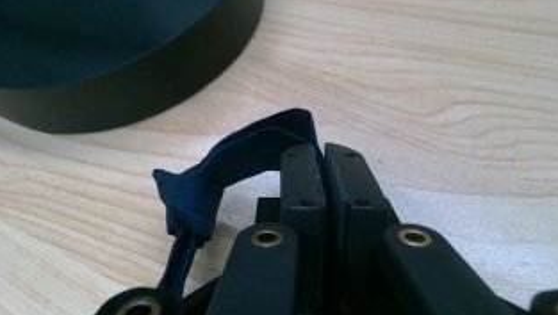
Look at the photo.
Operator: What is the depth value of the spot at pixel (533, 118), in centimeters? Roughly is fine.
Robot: approximately 14 centimeters
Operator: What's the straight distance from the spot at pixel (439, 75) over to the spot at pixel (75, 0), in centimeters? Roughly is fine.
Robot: approximately 19 centimeters
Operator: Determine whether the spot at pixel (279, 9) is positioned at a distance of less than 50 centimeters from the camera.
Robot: yes
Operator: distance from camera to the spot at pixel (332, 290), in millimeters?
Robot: approximately 85 millimeters
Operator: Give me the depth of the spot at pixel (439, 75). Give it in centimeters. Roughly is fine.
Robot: approximately 15 centimeters
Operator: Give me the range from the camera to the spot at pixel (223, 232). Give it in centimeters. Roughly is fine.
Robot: approximately 13 centimeters
